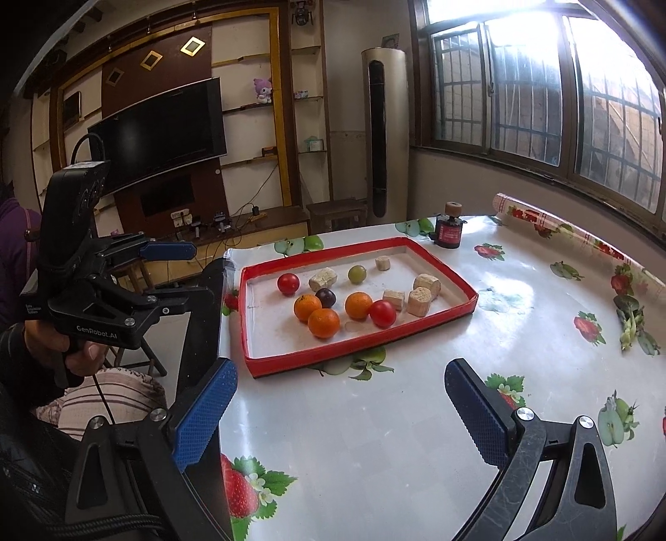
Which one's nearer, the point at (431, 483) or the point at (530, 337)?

The point at (431, 483).

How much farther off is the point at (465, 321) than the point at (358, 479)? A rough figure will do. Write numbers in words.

Fifteen centimetres.

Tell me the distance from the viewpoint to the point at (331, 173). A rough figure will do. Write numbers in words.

Two hundred fourteen centimetres.

